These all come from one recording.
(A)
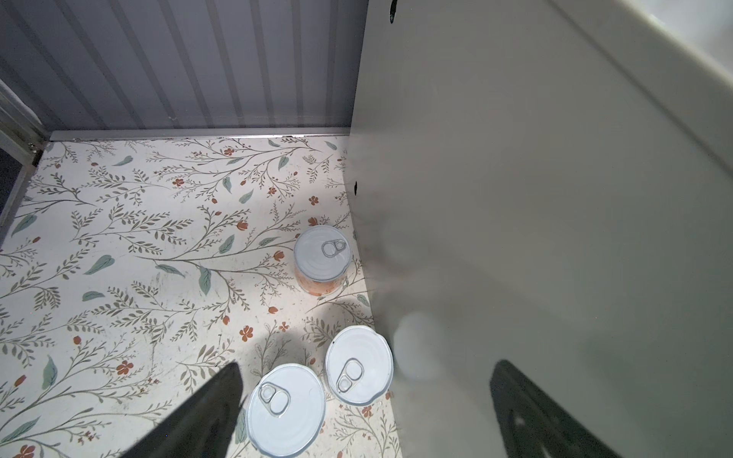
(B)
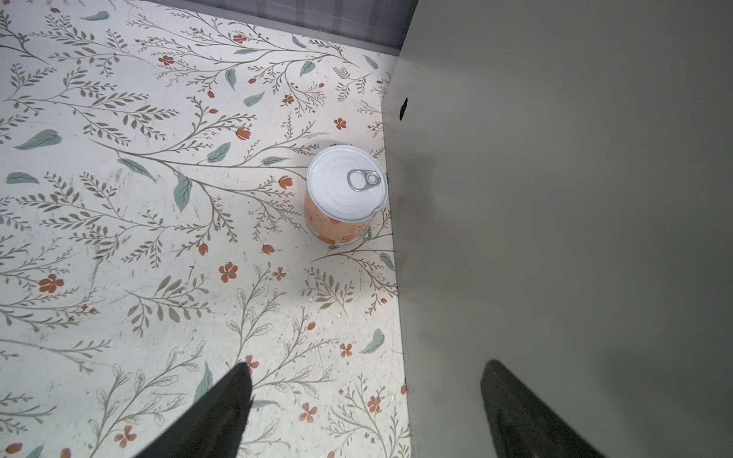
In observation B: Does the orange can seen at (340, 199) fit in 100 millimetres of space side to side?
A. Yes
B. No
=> A.
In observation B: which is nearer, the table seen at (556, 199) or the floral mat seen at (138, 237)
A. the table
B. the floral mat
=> A.
